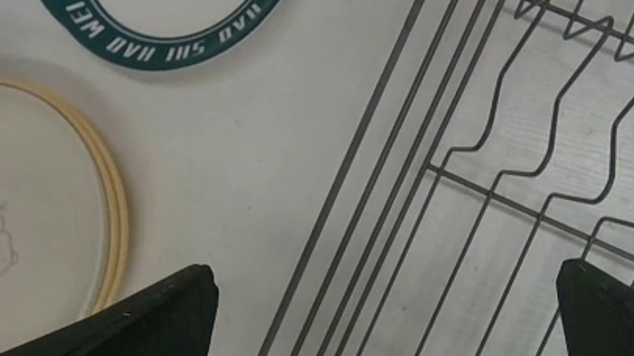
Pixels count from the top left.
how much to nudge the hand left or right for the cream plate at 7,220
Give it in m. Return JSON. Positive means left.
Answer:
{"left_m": 0.256}
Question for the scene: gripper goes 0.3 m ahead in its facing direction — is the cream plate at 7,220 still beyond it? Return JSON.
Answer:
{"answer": false}
